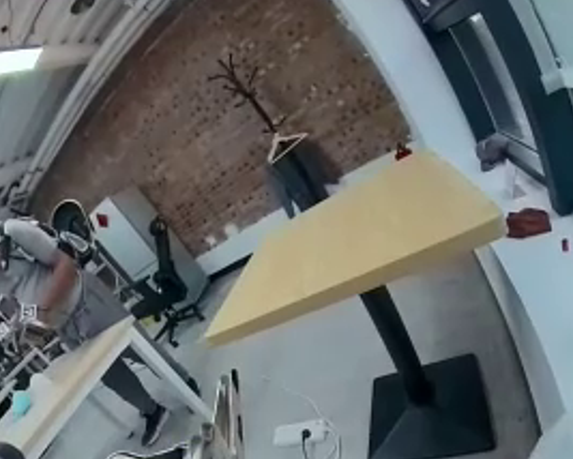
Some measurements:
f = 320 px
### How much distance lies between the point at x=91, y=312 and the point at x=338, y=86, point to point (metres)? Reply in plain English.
Around 2.68 m.

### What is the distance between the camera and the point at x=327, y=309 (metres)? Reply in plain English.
I'd estimate 1.97 m.

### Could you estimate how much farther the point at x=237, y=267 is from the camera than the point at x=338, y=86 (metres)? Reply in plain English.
Depth difference is 0.85 m.

